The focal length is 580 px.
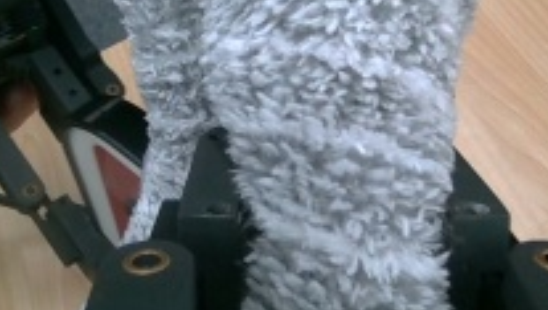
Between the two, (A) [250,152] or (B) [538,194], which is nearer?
(A) [250,152]

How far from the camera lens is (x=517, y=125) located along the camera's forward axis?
41.9 cm

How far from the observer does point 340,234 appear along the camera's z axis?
0.251 ft

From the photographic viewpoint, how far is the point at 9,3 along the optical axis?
0.605 ft

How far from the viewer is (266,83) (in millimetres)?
77

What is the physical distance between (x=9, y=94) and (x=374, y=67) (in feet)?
0.686

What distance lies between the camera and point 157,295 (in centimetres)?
6.6

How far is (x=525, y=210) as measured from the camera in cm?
39.5

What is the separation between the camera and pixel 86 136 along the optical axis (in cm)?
15.1

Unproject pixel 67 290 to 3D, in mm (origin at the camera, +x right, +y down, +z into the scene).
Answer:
(-155, 101, 434)

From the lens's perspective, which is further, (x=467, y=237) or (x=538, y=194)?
(x=538, y=194)

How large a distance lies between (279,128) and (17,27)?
16.4cm

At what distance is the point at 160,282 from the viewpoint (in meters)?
0.068

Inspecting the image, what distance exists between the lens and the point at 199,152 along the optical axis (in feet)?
0.299

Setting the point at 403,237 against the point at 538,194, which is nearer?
the point at 403,237

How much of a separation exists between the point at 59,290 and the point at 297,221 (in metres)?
0.404

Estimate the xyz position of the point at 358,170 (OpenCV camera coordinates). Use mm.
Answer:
(11, 2, 77)

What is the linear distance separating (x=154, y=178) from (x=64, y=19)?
138 millimetres

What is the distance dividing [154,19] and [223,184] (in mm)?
29

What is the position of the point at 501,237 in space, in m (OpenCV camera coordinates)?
(0.030, 0.011, 0.077)

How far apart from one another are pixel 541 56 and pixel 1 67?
382 mm
